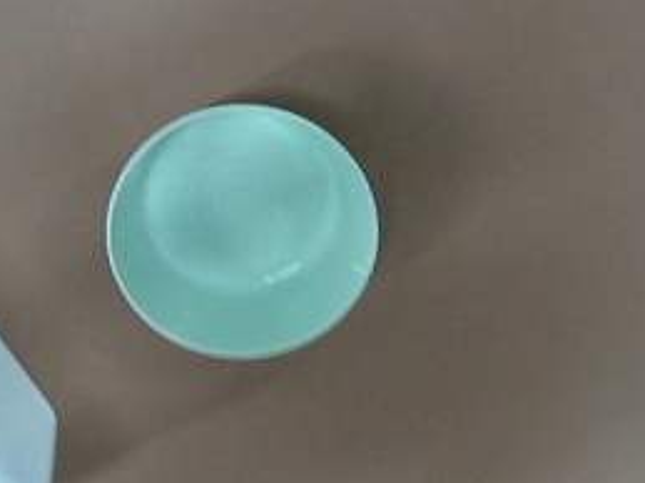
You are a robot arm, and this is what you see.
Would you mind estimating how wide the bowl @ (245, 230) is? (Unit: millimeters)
123 mm

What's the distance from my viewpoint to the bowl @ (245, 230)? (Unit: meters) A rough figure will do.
0.46 m

